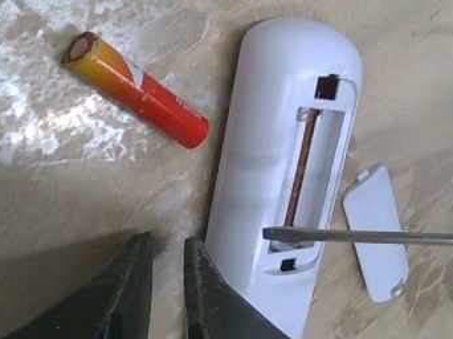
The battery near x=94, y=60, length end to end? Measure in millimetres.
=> Looks like 44 millimetres.
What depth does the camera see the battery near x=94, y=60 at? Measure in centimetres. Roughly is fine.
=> Roughly 12 centimetres from the viewpoint.
